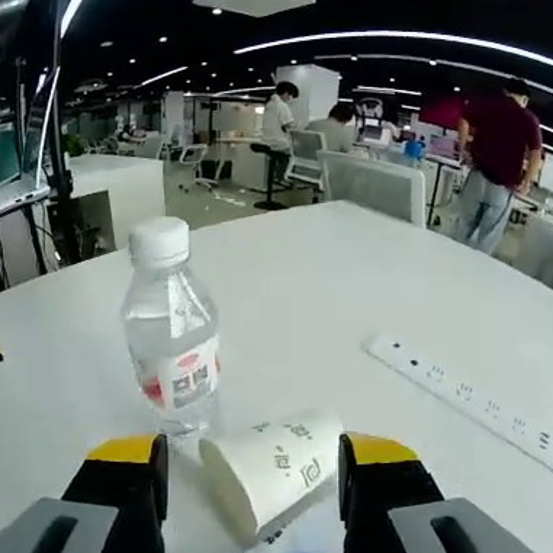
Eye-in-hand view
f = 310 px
[request] Reading the image from right to left, which do you come to first, the paper cup or the power strip?
A. the paper cup
B. the power strip
[reply] B
[request] With pixel rows counted downward from the top edge, which has the smaller row number, the bottle at 170,315 or the paper cup?
A. the bottle
B. the paper cup
[reply] A
[request] If a robot mixed up left and right and fetched what it thought was the right one of the paper cup and the bottle at 170,315 in this image, which would it bring, the paper cup or the bottle at 170,315?
A. the bottle
B. the paper cup
[reply] A
[request] If this photo were cropped to just its right half, would most of the power strip survive the crop?
A. yes
B. no
[reply] A
